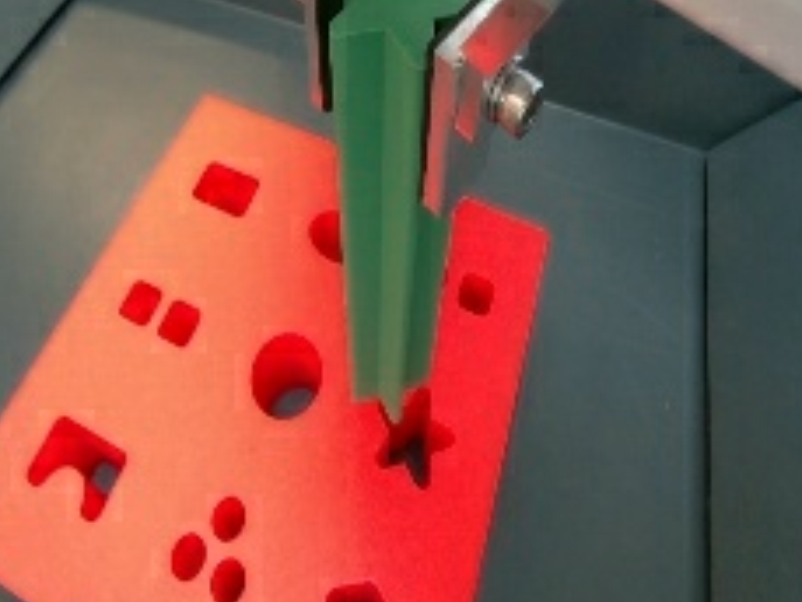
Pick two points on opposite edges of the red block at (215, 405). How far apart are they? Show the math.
True span ≈ 22.9 cm
Endpoints: (51, 340), (490, 515)
Span in the image = √((490 − 51)² + (515 − 340)²) = 473 px
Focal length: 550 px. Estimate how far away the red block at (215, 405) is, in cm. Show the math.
Depth = focal length × true span / span in the image = 550 × 22.9 / 473 = 26.6 cm
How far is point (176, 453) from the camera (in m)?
0.257
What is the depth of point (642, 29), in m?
0.369
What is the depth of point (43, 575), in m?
0.233
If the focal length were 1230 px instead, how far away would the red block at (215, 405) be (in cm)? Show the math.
Depth = focal length × true span / span in the image = 1230 × 22.9 / 473 = 59.5 cm
